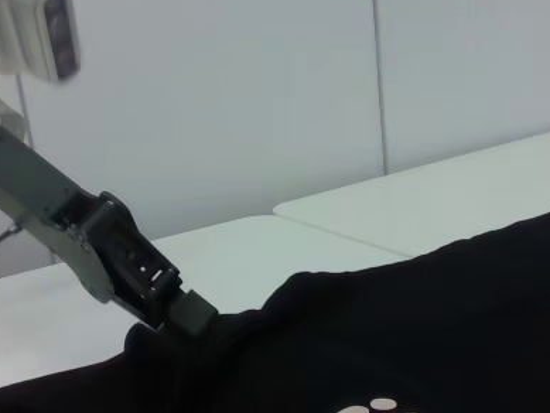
### Checking: how far is the white panelled wall at (375, 13) from my camera right now?
From where the picture was taken, the white panelled wall at (375, 13) is about 966 millimetres away.

### How much distance lies between the shirt at (516, 354) and the spot at pixel (245, 77), point to point?
Between the shirt at (516, 354) and the spot at pixel (245, 77), the distance is 492 millimetres.

### please estimate depth for the spot at pixel (420, 108)
The spot at pixel (420, 108) has a depth from the camera of 1020 millimetres.

### Nearer to camera: the spot at pixel (540, 109), or the shirt at (516, 354)?
The nearer to the camera, of the spot at pixel (540, 109) and the shirt at (516, 354), is the shirt at (516, 354).

### If I'm looking through this camera, how far away is the spot at pixel (245, 77)?
By my estimate, the spot at pixel (245, 77) is 908 millimetres from the camera.

### What is the distance between the camera and the spot at pixel (393, 277)?
The z-distance from the camera to the spot at pixel (393, 277) is 651 millimetres.

### what depth is the spot at pixel (410, 195) at
Along the camera's viewing axis, the spot at pixel (410, 195) is 889 millimetres out.

